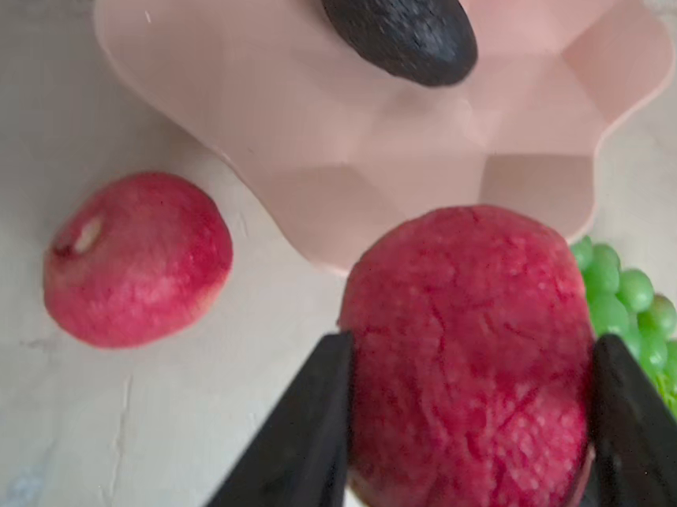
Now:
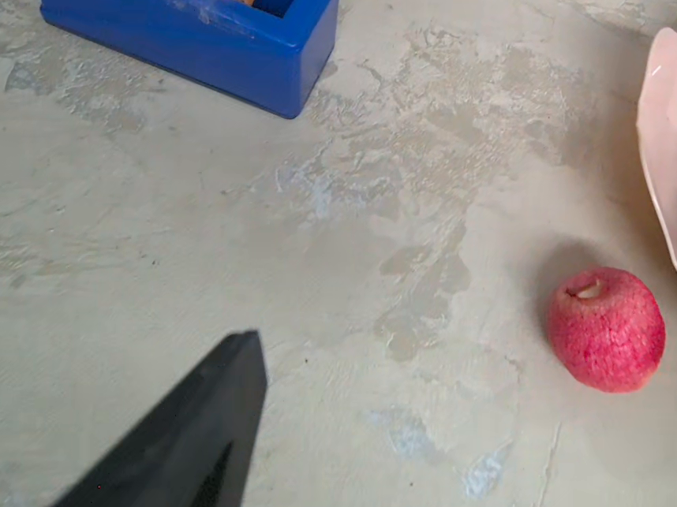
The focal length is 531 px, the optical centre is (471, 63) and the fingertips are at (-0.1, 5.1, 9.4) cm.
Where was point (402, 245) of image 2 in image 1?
out of view
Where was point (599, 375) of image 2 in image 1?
[136, 333]
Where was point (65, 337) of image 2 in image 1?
out of view
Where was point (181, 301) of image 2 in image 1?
out of view
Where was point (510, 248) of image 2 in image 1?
out of view
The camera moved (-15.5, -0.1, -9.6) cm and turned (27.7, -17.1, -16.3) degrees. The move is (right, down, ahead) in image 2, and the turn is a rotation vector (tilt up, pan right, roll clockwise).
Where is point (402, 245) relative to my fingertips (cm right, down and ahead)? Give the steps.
In image 1: out of view, so can't triangulate
Depth by eye ≈ 28.7 cm
Right of the camera ≈ -3.7 cm
Down from the camera ≈ 9.2 cm
From the fingertips = (right, down, depth) - fingertips = (-3.7, 9.2, 28.7) - (-0.1, 5.1, 9.4) = (-3.6, 4.1, 19.3) cm
Is that point where the fingertips would close? no
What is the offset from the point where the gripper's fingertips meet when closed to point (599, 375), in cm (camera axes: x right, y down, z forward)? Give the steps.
In image 1: (136, 333)
Lens distortion: small
Corrected for the turn = (136, 333) rotated by (-27.7, 17.1, 16.3) degrees = (137, 561)
Disparity in x = 137 - 599 = -462 px
Pixels from centre = 137 - 471 = -334 px
Depth = (focal length · move right - pixels from centre · move ahead) / disparity = (531 · (-15.5) - (-334) · (-9.6)) / (-462) = (-8230.5 - 3206.4) / (-462) = -11436.9 / (-462) = 24.8 cm
Right of the camera ≈ 6.0 cm
Down from the camera ≈ 13.7 cm
From the fingertips = (right, down, depth) - fingertips = (6.0, 13.7, 24.8) - (-0.1, 5.1, 9.4) = (6.1, 8.6, 15.4) cm
Is that point where the fingertips would close? no
